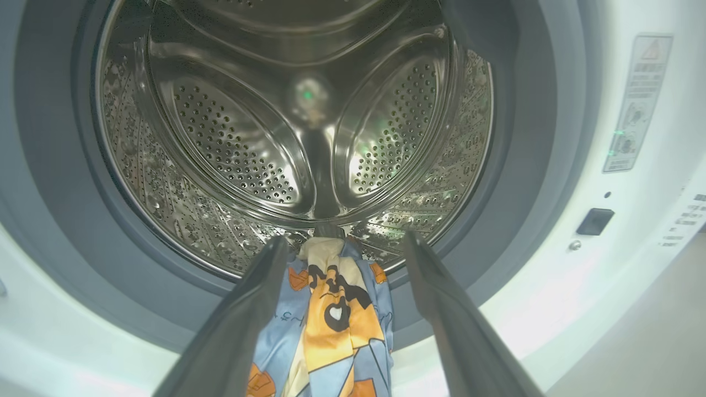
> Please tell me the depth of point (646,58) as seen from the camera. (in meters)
Approximately 0.132 meters
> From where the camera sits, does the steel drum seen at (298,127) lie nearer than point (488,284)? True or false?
False
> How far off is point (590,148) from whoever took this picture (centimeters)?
Approximately 16.0 centimeters
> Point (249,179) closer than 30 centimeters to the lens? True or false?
False
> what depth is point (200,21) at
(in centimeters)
Approximately 37.0 centimeters
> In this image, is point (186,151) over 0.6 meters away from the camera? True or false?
False
